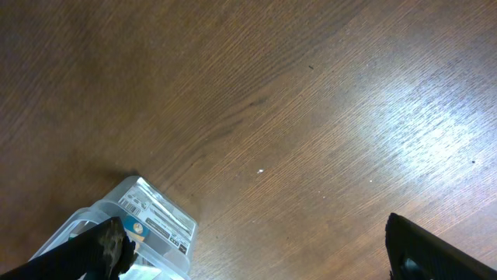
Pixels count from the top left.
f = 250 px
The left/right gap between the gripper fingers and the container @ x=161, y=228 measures 9.2 cm to the left.
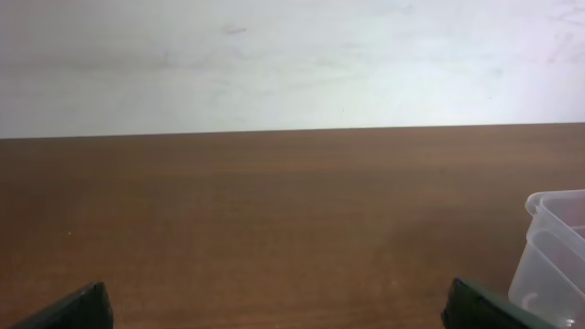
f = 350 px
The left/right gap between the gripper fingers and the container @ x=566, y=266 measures 19.7 cm to the right.
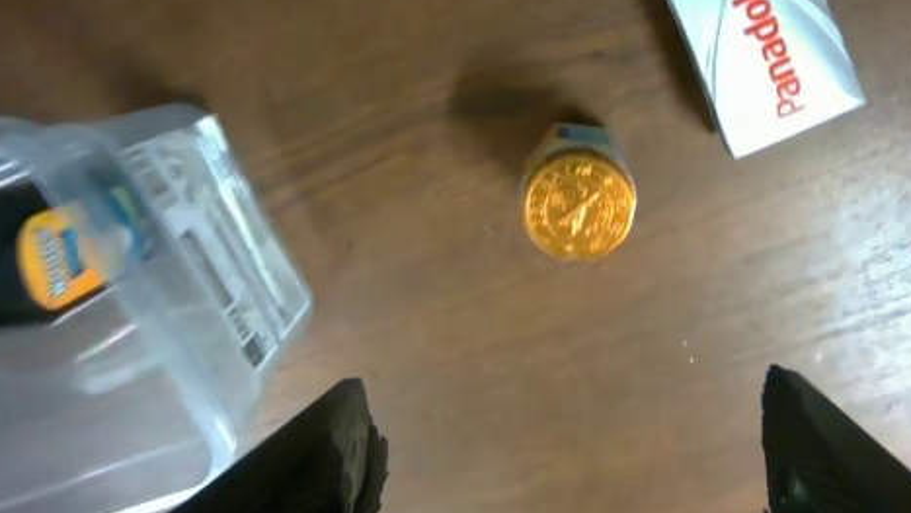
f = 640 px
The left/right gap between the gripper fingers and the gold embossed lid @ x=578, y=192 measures 1.2 cm to the right.
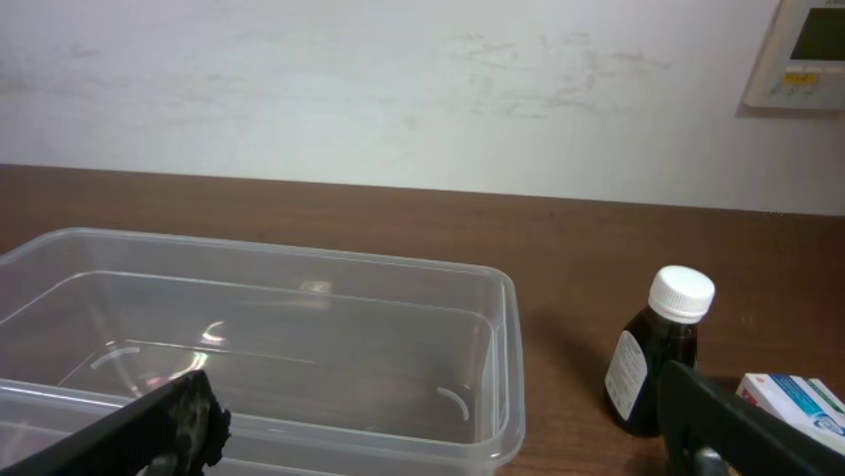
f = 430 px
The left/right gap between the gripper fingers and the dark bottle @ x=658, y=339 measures 14.0 cm to the right.
